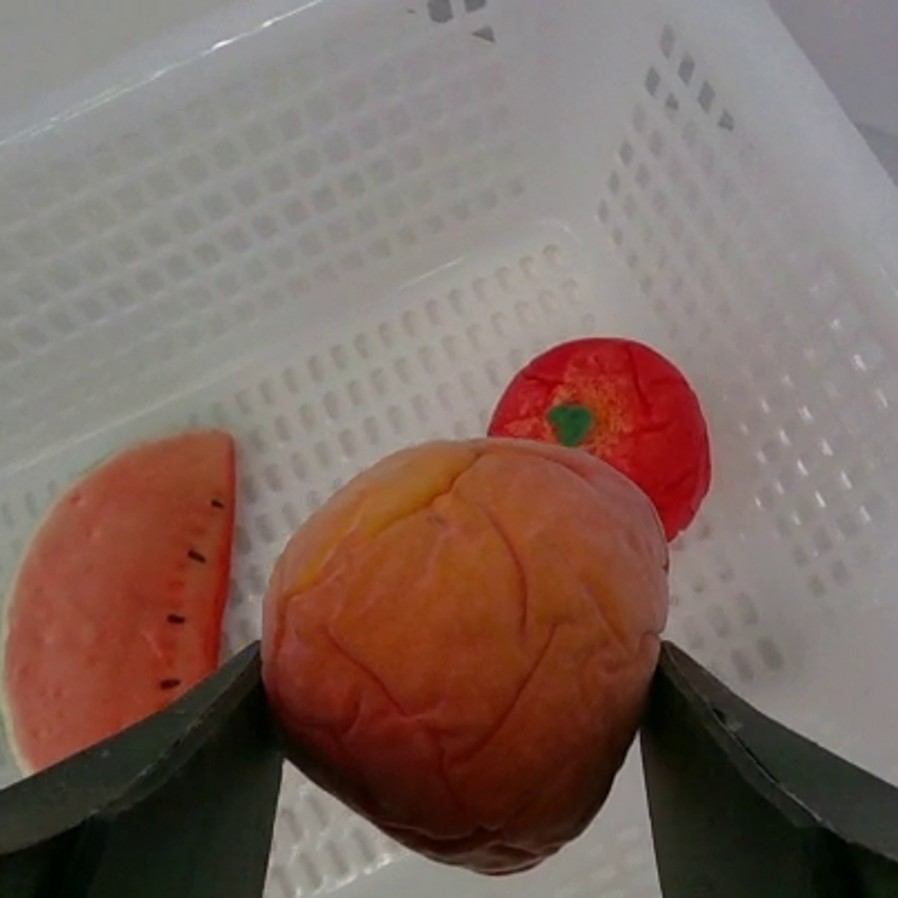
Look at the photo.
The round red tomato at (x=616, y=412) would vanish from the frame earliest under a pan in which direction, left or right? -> Left
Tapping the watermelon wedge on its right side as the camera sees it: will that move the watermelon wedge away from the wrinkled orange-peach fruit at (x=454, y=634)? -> Yes
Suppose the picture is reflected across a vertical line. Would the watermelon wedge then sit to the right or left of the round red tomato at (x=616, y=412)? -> Right
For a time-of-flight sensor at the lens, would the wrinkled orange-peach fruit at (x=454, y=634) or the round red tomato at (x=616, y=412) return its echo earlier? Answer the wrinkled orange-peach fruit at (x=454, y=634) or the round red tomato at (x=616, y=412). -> The wrinkled orange-peach fruit
